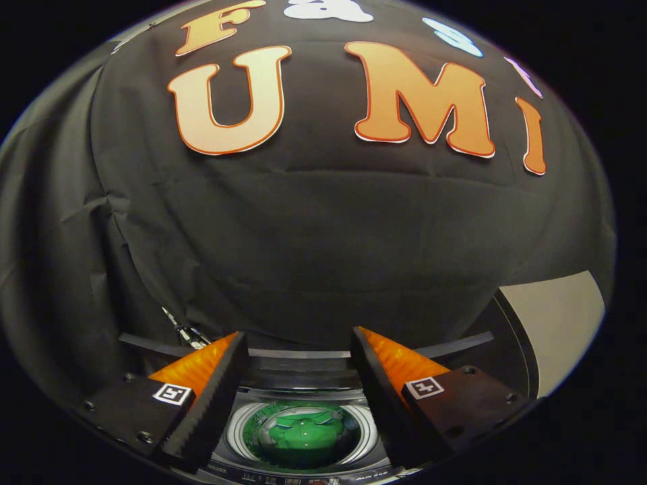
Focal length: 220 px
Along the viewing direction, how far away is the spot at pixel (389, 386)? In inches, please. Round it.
Roughly 3 inches.
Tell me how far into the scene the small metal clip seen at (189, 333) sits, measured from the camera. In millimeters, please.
604 millimeters, roughly.
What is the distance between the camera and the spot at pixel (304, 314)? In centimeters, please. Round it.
About 65 centimeters from the camera.
